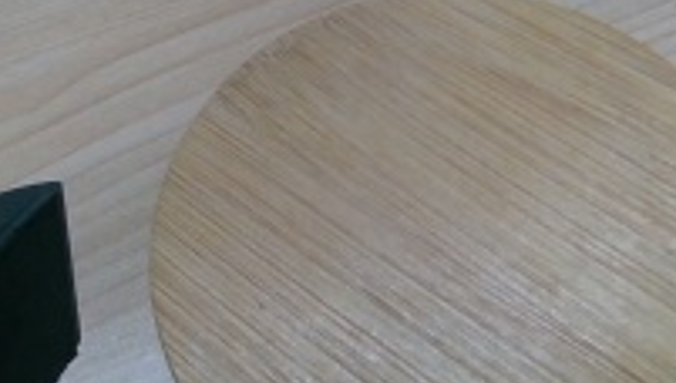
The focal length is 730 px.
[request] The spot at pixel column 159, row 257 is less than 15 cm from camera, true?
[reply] Yes
